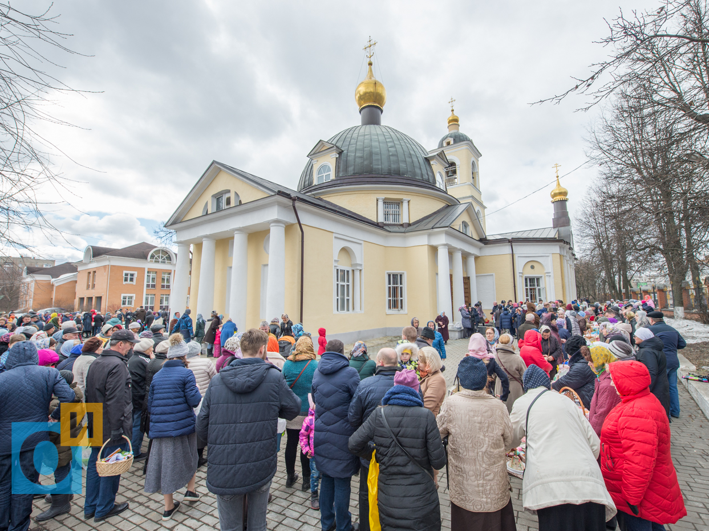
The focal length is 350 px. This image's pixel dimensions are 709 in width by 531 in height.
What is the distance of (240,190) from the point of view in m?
14.2

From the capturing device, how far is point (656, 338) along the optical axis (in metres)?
4.67

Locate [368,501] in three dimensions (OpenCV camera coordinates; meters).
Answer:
(0.13, 2.05, 3.01)

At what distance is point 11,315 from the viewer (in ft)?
50.4

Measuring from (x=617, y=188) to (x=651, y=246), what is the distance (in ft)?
12.1

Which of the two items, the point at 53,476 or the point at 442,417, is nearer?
the point at 442,417

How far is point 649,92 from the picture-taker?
5.91 m

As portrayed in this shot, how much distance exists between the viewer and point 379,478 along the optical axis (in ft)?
8.32

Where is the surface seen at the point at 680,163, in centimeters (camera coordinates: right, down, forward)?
(594, -186, 598)

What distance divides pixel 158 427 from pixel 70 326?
3.92 meters

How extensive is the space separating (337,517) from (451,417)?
4.92ft

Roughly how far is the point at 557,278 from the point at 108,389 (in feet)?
78.6

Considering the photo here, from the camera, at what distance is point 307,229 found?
13.2m

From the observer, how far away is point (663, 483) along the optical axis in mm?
2407

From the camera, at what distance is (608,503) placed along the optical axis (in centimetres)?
210

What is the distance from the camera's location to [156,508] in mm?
3813

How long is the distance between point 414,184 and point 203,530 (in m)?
17.7

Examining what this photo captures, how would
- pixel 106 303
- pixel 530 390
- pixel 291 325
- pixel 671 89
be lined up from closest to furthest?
pixel 530 390 → pixel 671 89 → pixel 291 325 → pixel 106 303

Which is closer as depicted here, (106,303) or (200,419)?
(200,419)

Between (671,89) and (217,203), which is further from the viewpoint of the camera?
(217,203)

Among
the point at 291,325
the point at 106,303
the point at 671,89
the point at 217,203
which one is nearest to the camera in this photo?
the point at 671,89

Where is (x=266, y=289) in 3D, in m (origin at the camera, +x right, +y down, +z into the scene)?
(-3.45, 0.93, 13.98)

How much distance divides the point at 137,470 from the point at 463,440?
455 centimetres
